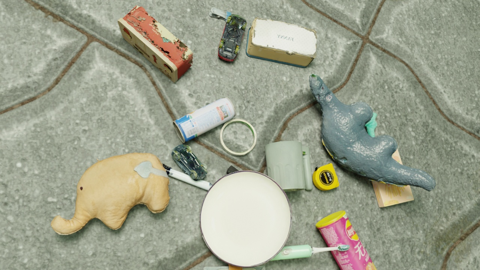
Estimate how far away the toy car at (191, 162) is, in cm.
74.0
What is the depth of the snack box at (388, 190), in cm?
83.7
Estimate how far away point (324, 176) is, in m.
0.786
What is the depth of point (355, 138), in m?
0.742
